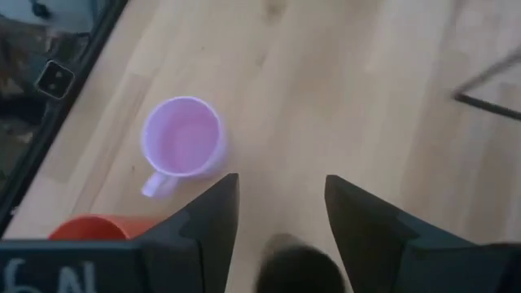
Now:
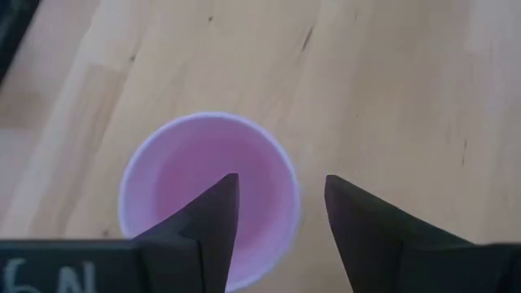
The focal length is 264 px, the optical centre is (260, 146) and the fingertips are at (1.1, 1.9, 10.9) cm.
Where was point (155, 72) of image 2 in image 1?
[168, 79]
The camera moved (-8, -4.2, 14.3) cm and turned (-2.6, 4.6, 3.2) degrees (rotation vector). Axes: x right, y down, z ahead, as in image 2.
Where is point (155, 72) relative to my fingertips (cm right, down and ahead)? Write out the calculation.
In image 1: (168, 79)
Lens distortion: small
With the camera's turn undone = (168, 79) rotated by (2.6, -4.6, -3.2) degrees = (138, 70)
Shift in x = 138 - 155 = -17 px
Pixels from centre = 138 - 260 = -122 px
Depth = (focal length × move right - pixels from centre × move ahead) / shift = (264 × (-8) - (-122) × 14.3) / (-17) = (-2112 - (-1744.6)) / (-17) = -367.4 / (-17) = 21.6 cm
Right of the camera ≈ -8.7 cm
Down from the camera ≈ -6.1 cm
From the fingertips = (right, down, depth) - fingertips = (-8.7, -6.1, 21.6) - (1.1, 1.9, 10.9) = (-9.8, -8.0, 10.7) cm
Between the fingers? no
